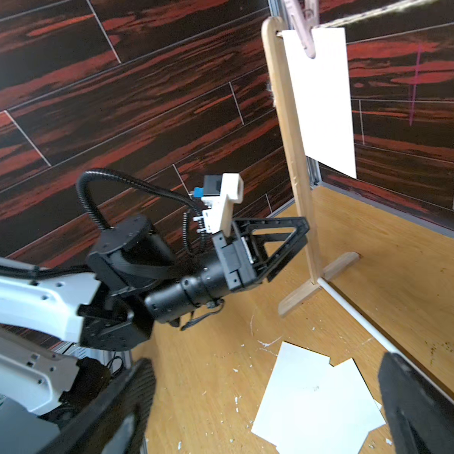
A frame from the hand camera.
Operator: How far are the fingers' ends from the clothespin seen at x=304, y=19? Reply in plain English.
Robot: The clothespin seen at x=304, y=19 is located 11.2 inches from the end effector's fingertips.
